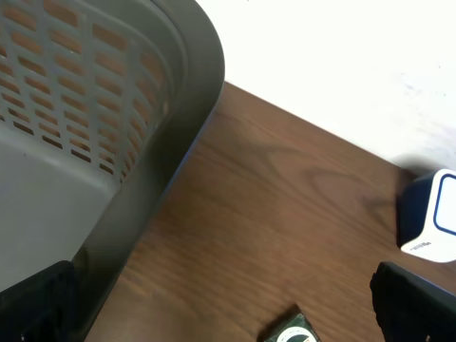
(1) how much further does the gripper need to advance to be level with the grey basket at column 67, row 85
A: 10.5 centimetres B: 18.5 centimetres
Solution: B
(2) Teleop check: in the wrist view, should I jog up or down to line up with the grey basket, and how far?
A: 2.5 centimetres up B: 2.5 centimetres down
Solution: A
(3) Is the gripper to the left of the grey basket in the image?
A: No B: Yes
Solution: A
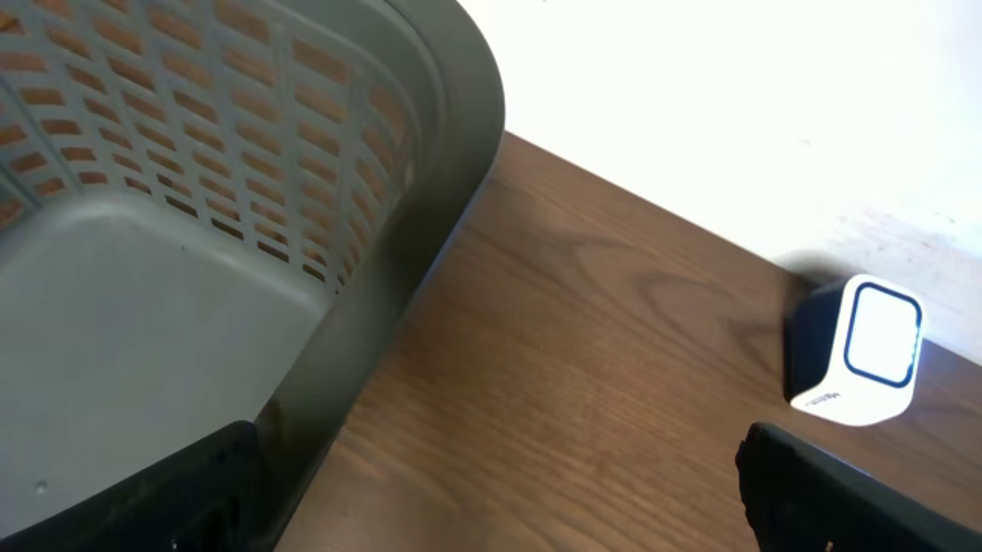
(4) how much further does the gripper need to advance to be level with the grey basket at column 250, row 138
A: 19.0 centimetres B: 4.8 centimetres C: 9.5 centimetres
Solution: A
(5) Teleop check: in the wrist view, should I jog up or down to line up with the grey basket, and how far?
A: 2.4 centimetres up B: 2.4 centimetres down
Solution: A
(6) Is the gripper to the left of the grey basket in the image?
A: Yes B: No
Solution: B
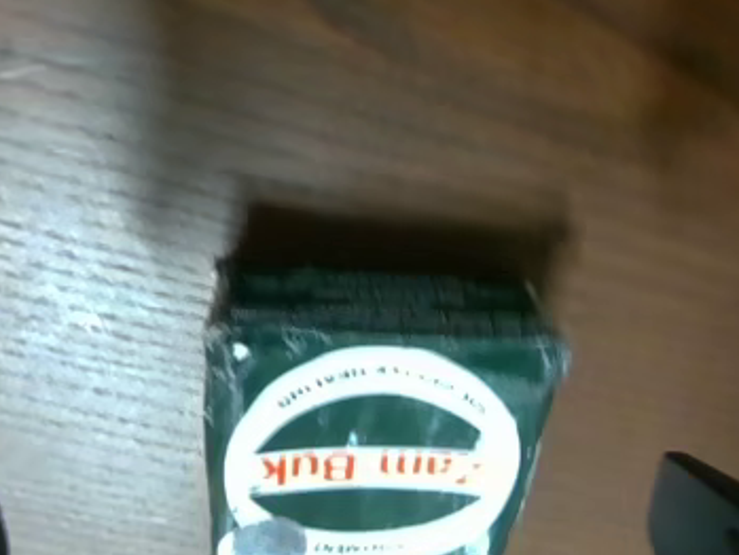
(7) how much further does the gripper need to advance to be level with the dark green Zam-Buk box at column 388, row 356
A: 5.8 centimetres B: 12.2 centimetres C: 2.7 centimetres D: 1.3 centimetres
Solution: C
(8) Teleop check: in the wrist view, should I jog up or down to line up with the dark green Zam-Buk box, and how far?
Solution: 1.2 centimetres up
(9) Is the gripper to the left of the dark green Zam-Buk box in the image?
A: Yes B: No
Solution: A
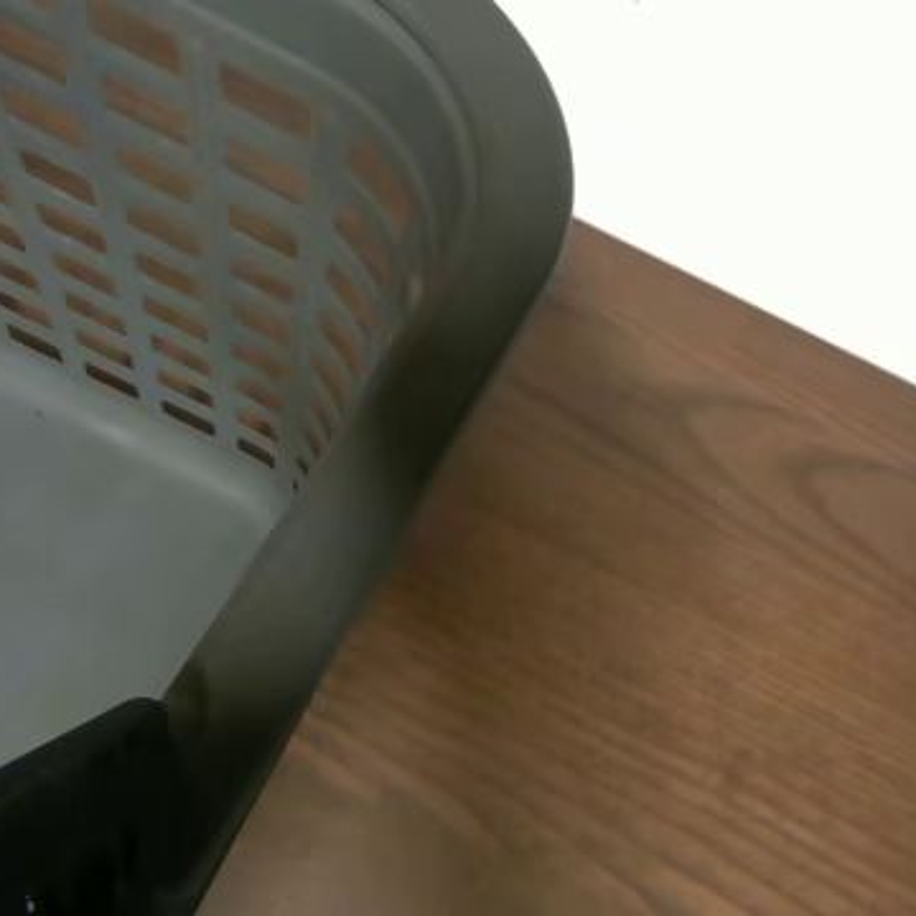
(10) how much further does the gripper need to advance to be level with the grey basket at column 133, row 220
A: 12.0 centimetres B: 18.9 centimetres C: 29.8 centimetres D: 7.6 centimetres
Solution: B
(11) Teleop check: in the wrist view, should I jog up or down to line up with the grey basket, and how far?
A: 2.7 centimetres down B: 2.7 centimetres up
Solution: B
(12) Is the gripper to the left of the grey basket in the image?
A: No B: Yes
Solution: A
